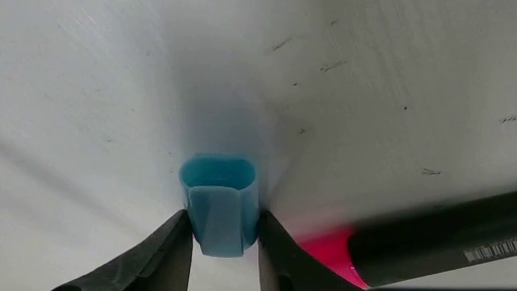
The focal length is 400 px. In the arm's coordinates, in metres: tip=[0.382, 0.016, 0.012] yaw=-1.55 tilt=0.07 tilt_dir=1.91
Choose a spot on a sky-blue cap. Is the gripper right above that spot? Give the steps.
Sky-blue cap: at (220, 198)
Where the gripper would land: (223, 218)
Gap right in the image ≈ 0.001 m
Gap up in the image ≈ 0.030 m
Image right, in the arm's axes = (cos(yaw), sin(yaw)) = (cos(-1.55), sin(-1.55)) = (0.021, -1.000)
Image up, in the arm's axes = (-sin(yaw), cos(yaw)) = (1.000, 0.021)
Move = gap right × image right + gap up × image up = 0.001 × (0.021, -1.000) + 0.030 × (1.000, 0.021) = (0.030, 0.000) m
Goal = tip + move = (0.382, 0.016) + (0.030, 0.000) = (0.412, 0.016) m
Length of the move = √(0.030² + 0.000²) = 0.030 m
Lined up (within 0.02 m)? 0.030 ≥ 0.02, so no
